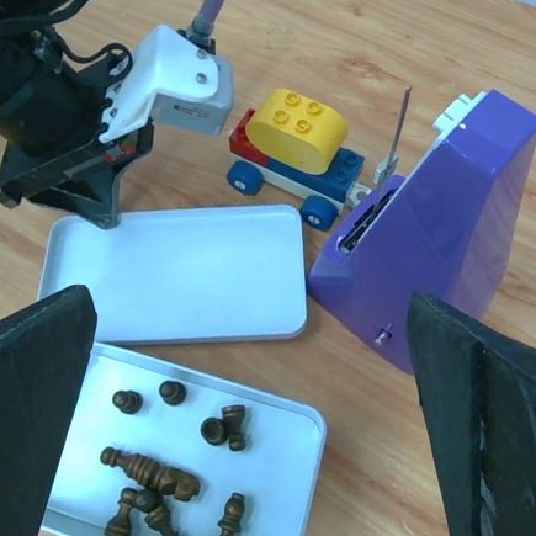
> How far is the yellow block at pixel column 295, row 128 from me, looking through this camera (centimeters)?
Approx. 34.3 centimeters.
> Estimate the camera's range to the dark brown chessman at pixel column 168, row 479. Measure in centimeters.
Approx. 32.2 centimeters.
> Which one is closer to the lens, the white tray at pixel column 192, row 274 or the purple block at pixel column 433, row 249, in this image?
The purple block.
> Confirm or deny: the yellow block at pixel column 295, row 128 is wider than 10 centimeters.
No.
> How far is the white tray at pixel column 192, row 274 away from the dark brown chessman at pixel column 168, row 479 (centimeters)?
Approx. 14.0 centimeters.
